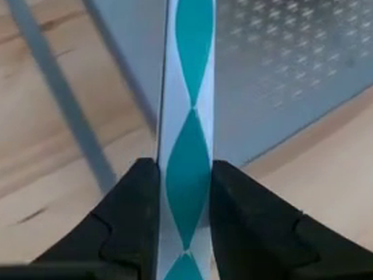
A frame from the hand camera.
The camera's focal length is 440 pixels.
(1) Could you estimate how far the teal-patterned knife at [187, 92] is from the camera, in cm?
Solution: About 9.8 cm from the camera.
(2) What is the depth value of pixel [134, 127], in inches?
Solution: I'd estimate 14.8 in.
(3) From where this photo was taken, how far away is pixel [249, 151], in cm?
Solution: Pixel [249, 151] sits about 23.5 cm away.
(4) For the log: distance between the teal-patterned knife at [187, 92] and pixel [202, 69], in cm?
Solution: Roughly 0.6 cm.
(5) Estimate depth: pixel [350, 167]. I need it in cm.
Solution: Its depth is about 46.4 cm.
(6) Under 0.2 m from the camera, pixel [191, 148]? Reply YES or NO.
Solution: YES
